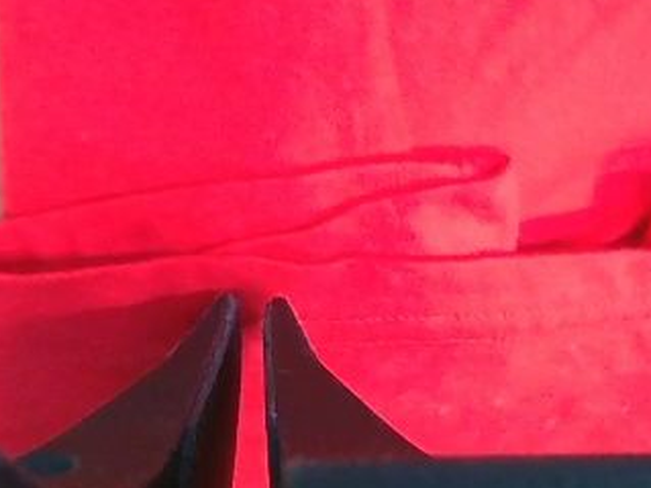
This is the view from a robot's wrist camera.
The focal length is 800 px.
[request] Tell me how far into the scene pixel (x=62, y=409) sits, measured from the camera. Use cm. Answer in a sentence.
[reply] Pixel (x=62, y=409) appears at a camera distance of 14.6cm.
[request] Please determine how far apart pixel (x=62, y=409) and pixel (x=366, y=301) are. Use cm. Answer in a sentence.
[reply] The straight-line distance between pixel (x=62, y=409) and pixel (x=366, y=301) is 6.3cm.
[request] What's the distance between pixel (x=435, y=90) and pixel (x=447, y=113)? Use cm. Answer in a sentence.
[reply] The direct distance between pixel (x=435, y=90) and pixel (x=447, y=113) works out to 0.6cm.
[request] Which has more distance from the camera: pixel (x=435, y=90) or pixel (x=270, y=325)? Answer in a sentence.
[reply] Comparing pixel (x=270, y=325) with pixel (x=435, y=90), the object at greater depth is pixel (x=435, y=90).
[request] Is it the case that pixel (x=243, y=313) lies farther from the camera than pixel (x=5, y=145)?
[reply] yep
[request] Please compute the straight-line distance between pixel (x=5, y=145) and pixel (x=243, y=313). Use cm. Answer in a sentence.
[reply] The straight-line distance between pixel (x=5, y=145) and pixel (x=243, y=313) is 5.4cm.
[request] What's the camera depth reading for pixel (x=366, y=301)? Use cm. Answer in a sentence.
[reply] Seen from the camera, pixel (x=366, y=301) lies at a depth of 16.4cm.
